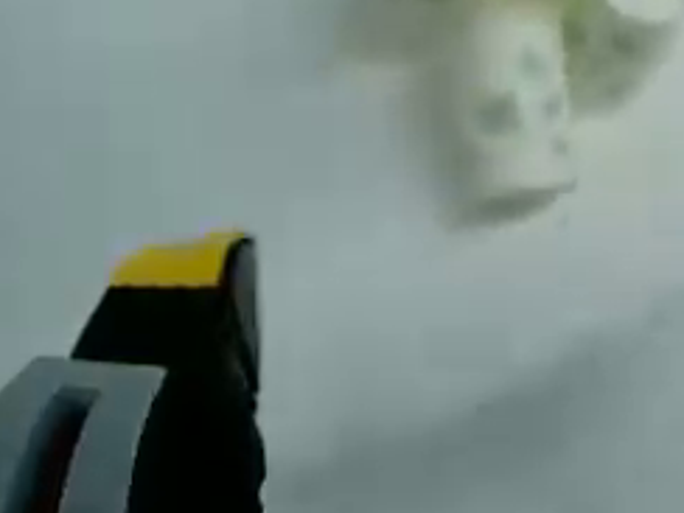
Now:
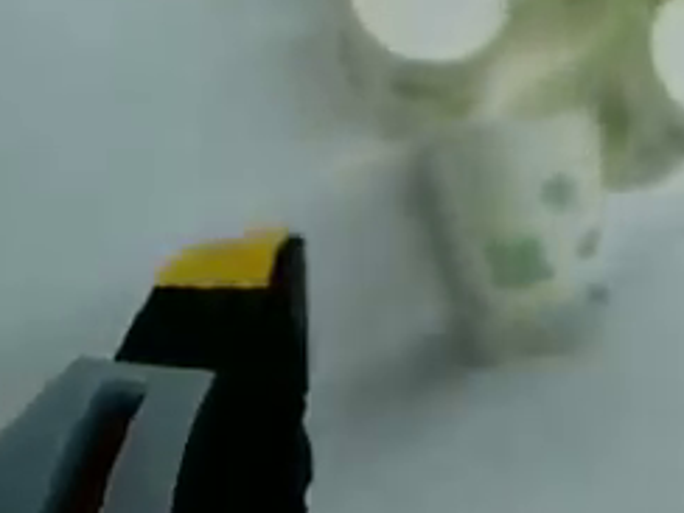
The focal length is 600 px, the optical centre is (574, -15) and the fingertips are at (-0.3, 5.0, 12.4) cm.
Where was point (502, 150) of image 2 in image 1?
[487, 34]
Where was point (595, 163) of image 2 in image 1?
[558, 54]
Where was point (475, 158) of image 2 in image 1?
[472, 42]
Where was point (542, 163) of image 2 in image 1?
[519, 44]
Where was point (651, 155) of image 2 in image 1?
[601, 61]
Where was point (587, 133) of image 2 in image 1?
[552, 34]
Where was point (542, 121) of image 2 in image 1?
[519, 20]
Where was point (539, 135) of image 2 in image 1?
[518, 26]
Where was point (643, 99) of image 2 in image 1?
[593, 19]
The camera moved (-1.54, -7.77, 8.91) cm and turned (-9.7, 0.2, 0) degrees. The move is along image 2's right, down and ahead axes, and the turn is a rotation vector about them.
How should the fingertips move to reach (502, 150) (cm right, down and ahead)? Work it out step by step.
Match in image 1: (487, 34)
Lens distortion: small
Corrected for the turn = (487, 34) rotated by (9.7, -0.2, 0) degrees = (485, -68)
Shift in y = -68 - 150 = -218 px
Pixels from centre = -68 - (-15) = -53 px
Depth = (focal length × move down - pixels from centre × move ahead) / shift = (600 × (-7.77) - (-53) × 8.91) / (-218) = (-4662 - (-472.23)) / (-218) = -4189.77 / (-218) = 19.2 cm
Right of the camera ≈ -2.4 cm
Down from the camera ≈ 5.5 cm
Offset = (right, down, depth) - fingertips = (-2.4, 5.5, 19.2) - (-0.3, 5.0, 12.4) = (-2.1, 0.5, 6.8) cm
If I closed now, would that point be between the fingertips? no
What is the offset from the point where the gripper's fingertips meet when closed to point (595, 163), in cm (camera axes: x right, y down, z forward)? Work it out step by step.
Match in image 1: (558, 54)
Lens distortion: small
Corrected for the turn = (558, 54) rotated by (9.7, -0.2, 0) degrees = (556, -48)
Shift in y = -48 - 163 = -211 px
Pixels from centre = -48 - (-15) = -33 px
Depth = (focal length × move down - pixels from centre × move ahead) / shift = (600 × (-7.77) - (-33) × 8.91) / (-211) = (-4662 - (-294.03)) / (-211) = -4367.97 / (-211) = 20.7 cm
Right of the camera ≈ 0.8 cm
Down from the camera ≈ 6.4 cm
Offset = (right, down, depth) - fingertips = (0.8, 6.4, 20.7) - (-0.3, 5.0, 12.4) = (1.1, 1.4, 8.3) cm
If I closed now, would that point be between the fingertips? no
